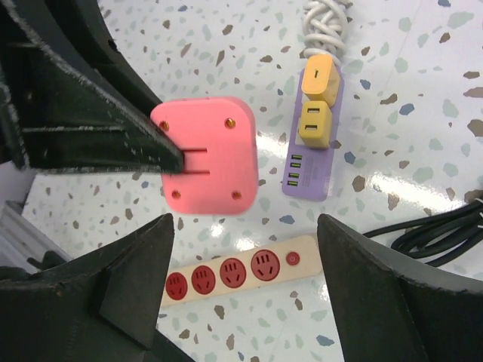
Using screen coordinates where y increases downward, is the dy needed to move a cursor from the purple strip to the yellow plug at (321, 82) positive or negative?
negative
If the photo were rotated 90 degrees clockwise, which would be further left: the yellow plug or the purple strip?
the purple strip
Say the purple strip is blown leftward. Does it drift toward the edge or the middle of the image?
the middle
